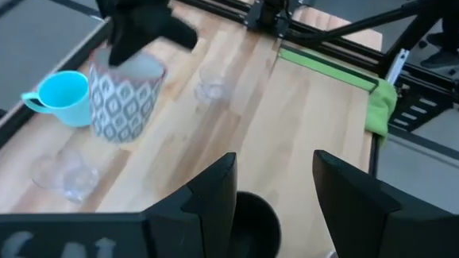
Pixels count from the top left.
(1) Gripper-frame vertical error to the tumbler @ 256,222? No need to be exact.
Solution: 0.15 meters down.
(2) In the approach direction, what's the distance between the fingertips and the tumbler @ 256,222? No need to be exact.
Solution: About 0.13 meters.
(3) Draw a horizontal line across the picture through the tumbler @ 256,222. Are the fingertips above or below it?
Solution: Above.
